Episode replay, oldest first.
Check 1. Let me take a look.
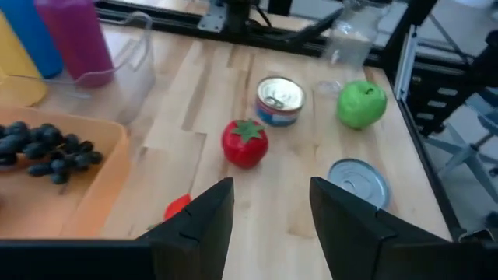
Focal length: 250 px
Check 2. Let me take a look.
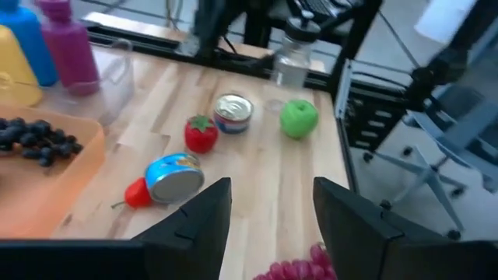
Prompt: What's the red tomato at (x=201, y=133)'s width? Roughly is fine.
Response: 0.06 metres

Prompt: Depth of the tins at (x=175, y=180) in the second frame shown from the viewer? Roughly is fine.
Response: 0.36 metres

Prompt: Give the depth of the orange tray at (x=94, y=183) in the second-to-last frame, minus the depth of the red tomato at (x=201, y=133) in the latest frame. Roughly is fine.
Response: -0.19 metres

